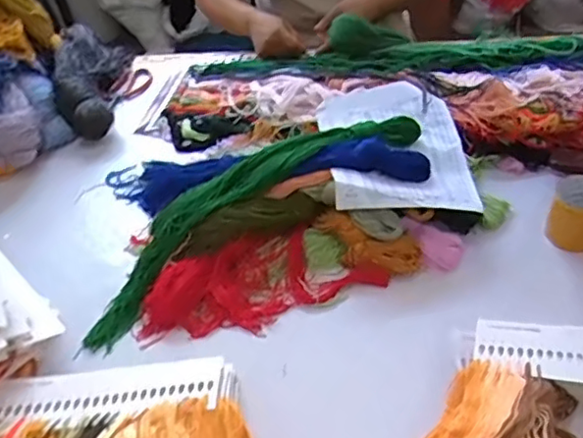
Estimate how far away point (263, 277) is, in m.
0.802
